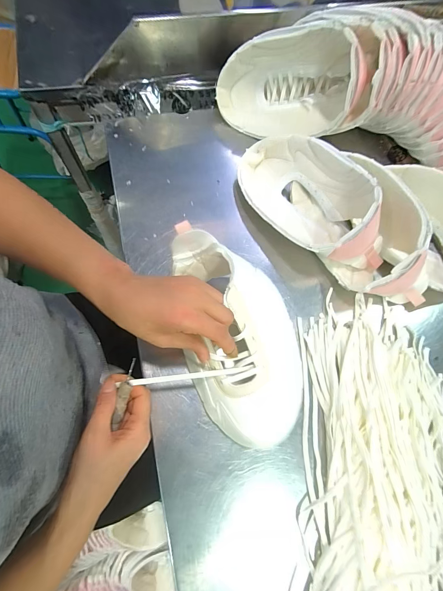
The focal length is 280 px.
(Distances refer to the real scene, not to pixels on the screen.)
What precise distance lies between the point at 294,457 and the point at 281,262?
267 mm

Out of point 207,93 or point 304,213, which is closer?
point 304,213

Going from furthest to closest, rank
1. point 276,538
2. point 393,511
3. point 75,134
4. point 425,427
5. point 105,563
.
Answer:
point 75,134 > point 105,563 > point 276,538 > point 425,427 > point 393,511

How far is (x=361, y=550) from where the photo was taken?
299 millimetres

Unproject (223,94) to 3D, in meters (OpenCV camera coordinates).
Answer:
(0.003, -0.349, 0.492)

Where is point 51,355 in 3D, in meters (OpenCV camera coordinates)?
(-0.147, 0.052, 0.246)

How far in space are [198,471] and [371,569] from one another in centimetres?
20.0

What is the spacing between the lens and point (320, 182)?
0.442 meters

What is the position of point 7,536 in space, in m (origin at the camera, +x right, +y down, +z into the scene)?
(-0.138, 0.154, 0.182)

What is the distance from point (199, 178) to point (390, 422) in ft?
1.447

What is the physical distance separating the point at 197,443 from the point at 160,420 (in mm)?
54

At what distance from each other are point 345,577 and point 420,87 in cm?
64.6

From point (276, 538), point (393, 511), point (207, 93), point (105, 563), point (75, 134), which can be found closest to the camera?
point (393, 511)

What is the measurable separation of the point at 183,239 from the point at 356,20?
1.356ft

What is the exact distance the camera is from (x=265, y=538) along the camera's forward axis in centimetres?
38.9

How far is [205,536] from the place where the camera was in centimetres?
31.3

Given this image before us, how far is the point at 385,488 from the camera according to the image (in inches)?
12.66

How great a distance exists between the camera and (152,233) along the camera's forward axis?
16.92 inches

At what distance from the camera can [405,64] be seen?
41.9 centimetres

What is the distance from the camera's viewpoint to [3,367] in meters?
0.200

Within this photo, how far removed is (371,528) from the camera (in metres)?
0.308

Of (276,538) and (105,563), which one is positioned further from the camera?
(105,563)

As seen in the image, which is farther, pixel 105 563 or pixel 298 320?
pixel 105 563
